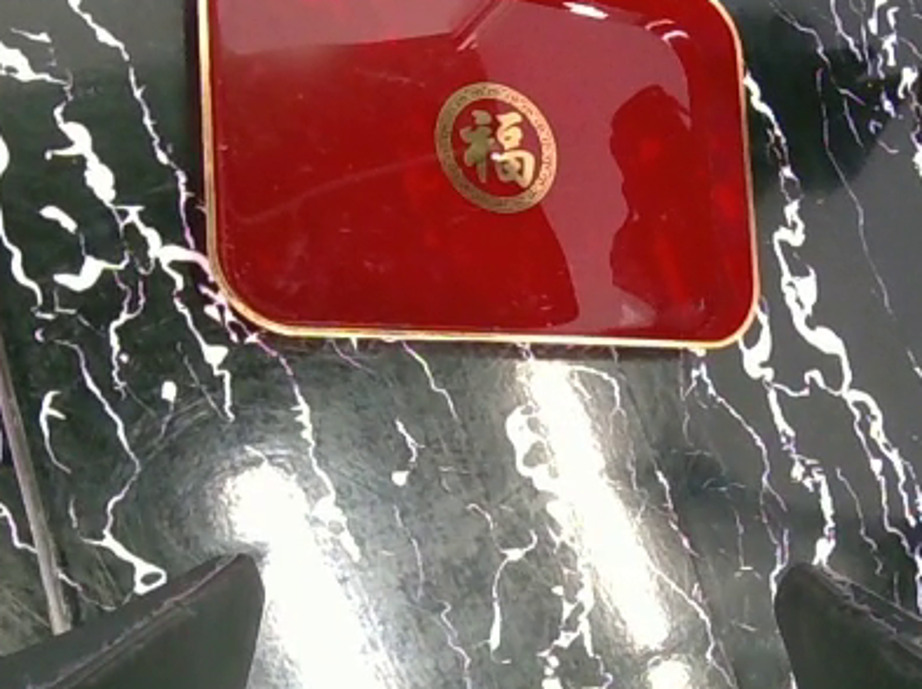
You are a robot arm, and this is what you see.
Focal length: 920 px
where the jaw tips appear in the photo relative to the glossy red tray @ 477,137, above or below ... below
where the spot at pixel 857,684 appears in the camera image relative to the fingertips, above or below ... below
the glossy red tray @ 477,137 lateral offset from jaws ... 2.2 cm left
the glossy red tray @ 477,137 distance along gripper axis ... 26.6 cm
